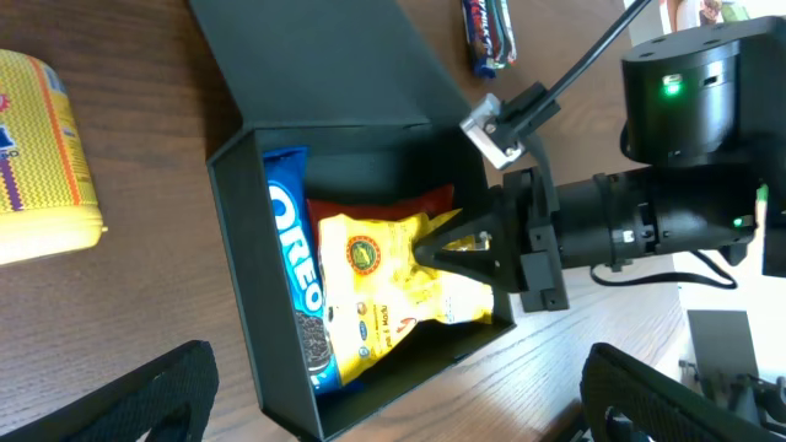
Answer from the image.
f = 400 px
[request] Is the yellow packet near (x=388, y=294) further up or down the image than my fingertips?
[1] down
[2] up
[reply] [2] up
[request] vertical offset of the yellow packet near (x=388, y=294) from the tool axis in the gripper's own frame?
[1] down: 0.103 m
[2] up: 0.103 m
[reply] [1] down: 0.103 m
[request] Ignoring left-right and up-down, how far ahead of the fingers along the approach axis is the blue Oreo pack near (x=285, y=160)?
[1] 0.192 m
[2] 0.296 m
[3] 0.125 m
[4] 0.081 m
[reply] [1] 0.192 m
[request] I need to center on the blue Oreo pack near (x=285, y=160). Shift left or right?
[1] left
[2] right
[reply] [1] left
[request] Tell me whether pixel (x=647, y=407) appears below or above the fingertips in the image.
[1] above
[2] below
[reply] [2] below
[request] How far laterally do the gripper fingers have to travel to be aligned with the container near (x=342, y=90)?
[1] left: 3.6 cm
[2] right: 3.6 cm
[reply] [1] left: 3.6 cm
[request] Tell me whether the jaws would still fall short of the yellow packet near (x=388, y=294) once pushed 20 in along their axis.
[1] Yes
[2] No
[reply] [2] No
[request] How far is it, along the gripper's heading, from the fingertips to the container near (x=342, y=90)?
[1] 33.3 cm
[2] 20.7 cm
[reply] [2] 20.7 cm
